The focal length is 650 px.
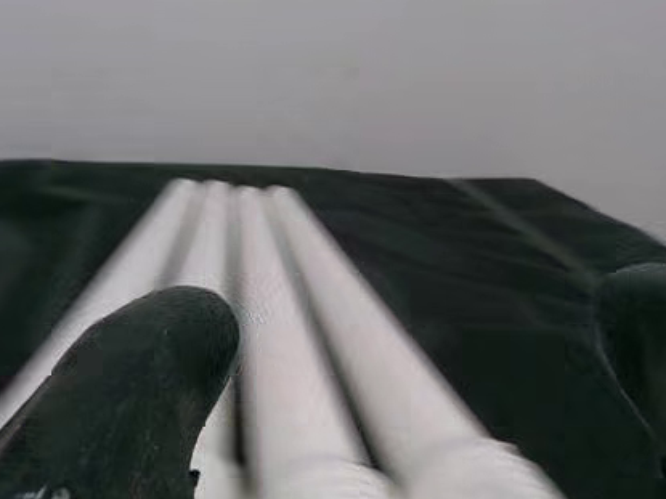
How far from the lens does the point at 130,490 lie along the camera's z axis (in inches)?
2.62

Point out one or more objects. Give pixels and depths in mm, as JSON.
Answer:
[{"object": "tubes", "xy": [328, 393], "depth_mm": 243}]

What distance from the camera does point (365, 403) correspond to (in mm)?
238

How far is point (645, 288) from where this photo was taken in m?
0.087

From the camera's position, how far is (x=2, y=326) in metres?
0.360

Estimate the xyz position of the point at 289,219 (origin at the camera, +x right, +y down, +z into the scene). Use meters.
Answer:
(-0.030, -0.022, 0.463)

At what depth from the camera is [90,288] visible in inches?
16.11

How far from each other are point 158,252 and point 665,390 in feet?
1.054

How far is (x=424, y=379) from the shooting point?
24.6 centimetres

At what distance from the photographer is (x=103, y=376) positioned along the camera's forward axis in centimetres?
7.0

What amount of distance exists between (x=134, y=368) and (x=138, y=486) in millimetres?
12

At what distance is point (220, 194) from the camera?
1.713 feet

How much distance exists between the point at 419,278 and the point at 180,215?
17.2 cm

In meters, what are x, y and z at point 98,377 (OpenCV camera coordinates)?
(-0.025, 0.014, 0.070)

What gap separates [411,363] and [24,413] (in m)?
0.204
